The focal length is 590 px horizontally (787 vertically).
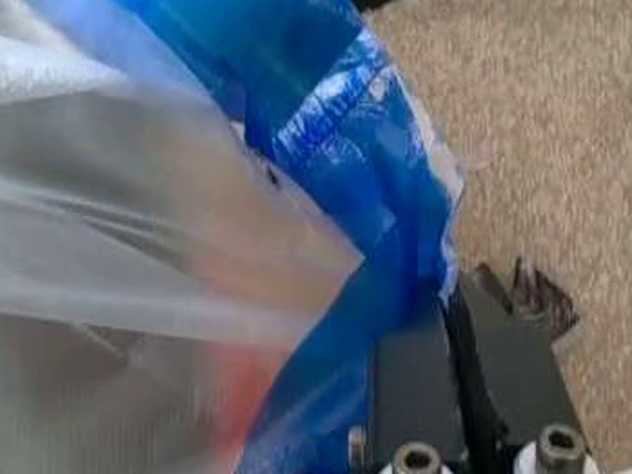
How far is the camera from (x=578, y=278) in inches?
11.76

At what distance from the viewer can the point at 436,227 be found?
0.421ft

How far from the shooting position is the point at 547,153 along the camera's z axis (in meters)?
0.339

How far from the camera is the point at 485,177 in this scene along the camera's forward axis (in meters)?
0.353

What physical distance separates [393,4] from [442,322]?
0.362 metres

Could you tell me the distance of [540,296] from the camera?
305 millimetres

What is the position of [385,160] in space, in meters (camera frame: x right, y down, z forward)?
(0.016, -0.012, 0.130)

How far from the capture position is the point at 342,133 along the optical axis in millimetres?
132

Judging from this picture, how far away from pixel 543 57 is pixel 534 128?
4.1cm

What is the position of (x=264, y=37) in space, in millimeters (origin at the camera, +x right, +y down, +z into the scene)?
(-11, -33, 134)

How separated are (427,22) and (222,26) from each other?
0.319 meters

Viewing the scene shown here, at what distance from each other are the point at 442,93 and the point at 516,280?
0.406 ft

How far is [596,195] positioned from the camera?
0.314m

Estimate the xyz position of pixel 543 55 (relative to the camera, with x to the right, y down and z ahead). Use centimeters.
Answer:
(14.5, -8.7, 36.8)

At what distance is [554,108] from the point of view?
1.147 feet

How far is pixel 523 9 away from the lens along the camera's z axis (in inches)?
15.35
